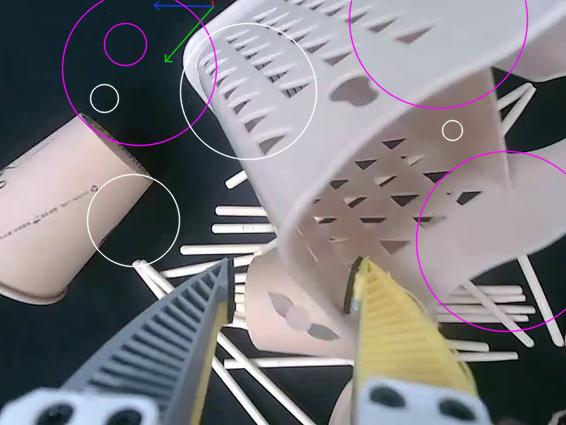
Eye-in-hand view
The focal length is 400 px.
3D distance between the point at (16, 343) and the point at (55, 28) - 20.4 cm
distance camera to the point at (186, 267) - 25.9 cm
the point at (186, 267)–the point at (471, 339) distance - 18.9 cm
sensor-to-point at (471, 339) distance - 25.9 cm
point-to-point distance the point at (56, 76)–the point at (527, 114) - 28.8 cm
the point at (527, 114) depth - 24.4 cm
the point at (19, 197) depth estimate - 20.5 cm
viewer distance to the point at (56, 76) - 24.8 cm
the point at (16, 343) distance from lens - 26.8 cm
